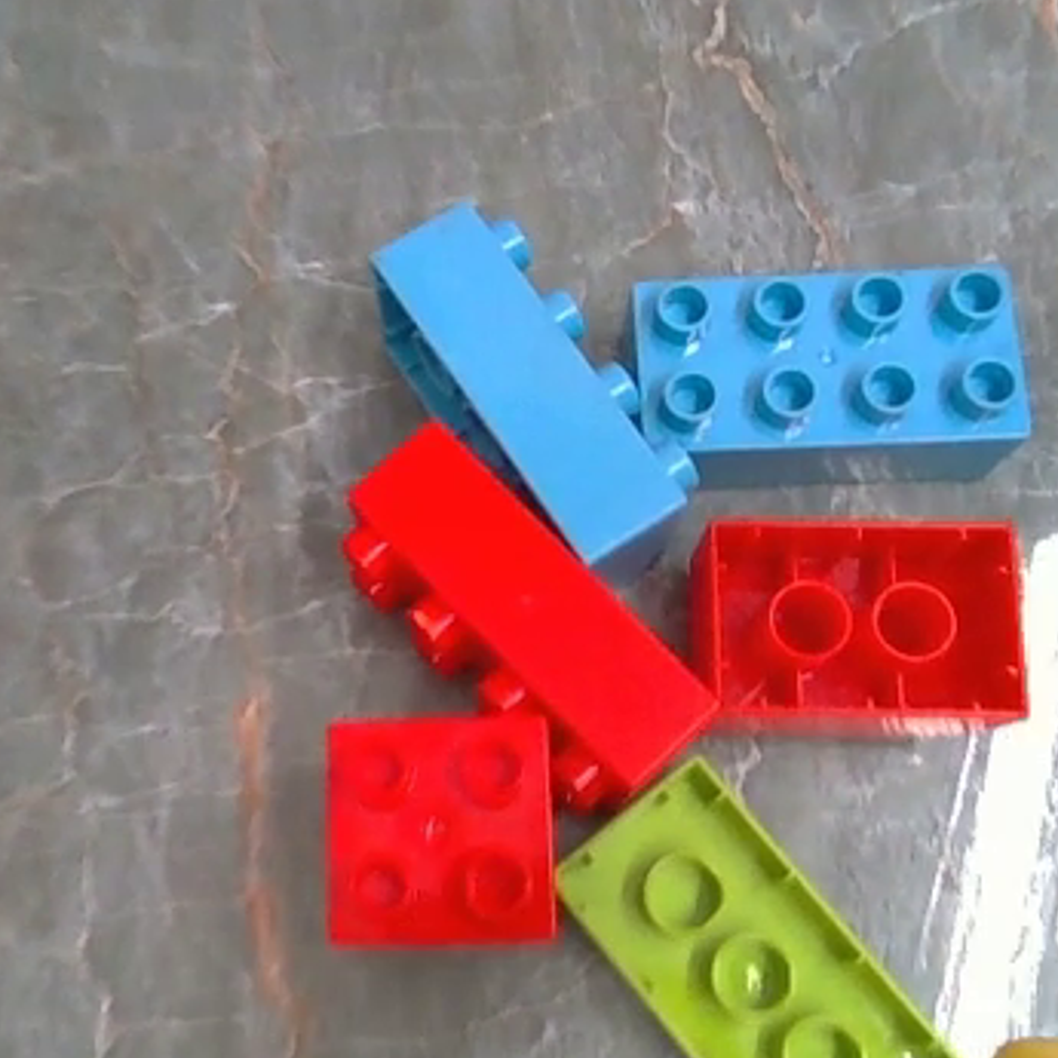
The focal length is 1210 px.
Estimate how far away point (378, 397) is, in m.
0.225
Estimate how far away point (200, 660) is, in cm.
21.6
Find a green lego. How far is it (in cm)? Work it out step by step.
Pixel: (808, 1041)
Edge pixels: (683, 1047), (835, 918)
Size in pixels = sqrt((835 - 683)^2 + (1047 - 918)^2) = 199 px
Real size: about 3.1 cm
Distance = focal length * real size / size in pixels = 1210 * 3.1 / 199 = 18.8 cm
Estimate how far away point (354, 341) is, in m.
0.228
